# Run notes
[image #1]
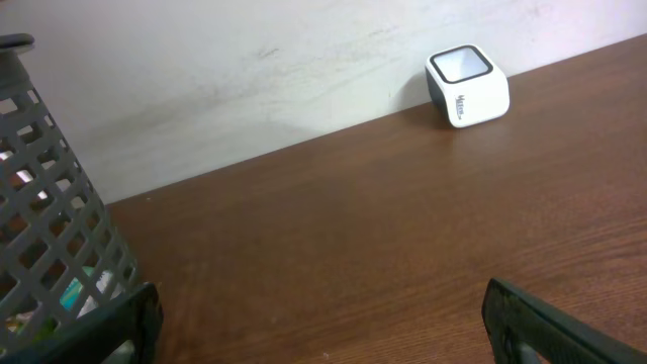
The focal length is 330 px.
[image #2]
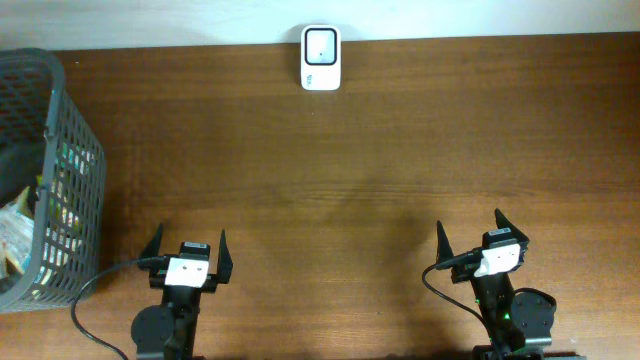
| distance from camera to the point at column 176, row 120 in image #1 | 60 cm |
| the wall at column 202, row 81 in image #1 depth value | 57 cm |
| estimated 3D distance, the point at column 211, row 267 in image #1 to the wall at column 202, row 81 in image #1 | 34 cm |
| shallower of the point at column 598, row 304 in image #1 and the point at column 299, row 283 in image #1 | the point at column 598, row 304 in image #1 |
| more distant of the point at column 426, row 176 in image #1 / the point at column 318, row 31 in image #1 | the point at column 318, row 31 in image #1 |
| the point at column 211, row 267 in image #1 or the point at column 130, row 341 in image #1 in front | the point at column 130, row 341 in image #1 |
